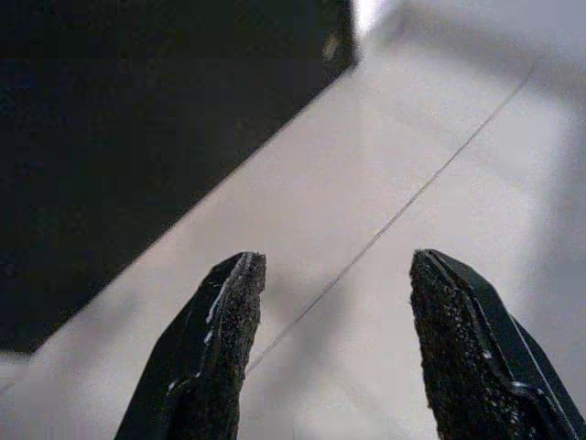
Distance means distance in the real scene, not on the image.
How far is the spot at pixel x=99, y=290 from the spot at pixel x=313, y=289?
52.4 cm
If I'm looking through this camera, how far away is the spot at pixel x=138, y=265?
91.6 cm
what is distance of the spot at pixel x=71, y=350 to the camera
85.3 cm
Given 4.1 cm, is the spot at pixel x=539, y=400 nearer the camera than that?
No
